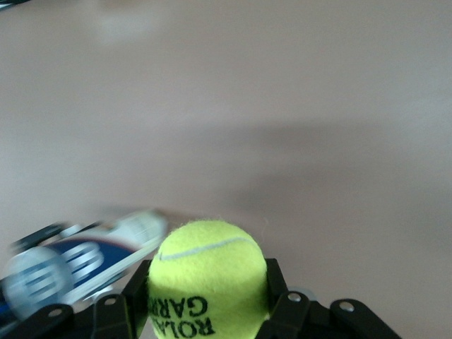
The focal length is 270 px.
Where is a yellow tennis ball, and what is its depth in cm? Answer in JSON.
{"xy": [207, 280], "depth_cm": 11.9}
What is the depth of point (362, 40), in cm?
29.4
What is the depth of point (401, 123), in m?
0.290
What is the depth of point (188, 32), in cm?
38.8
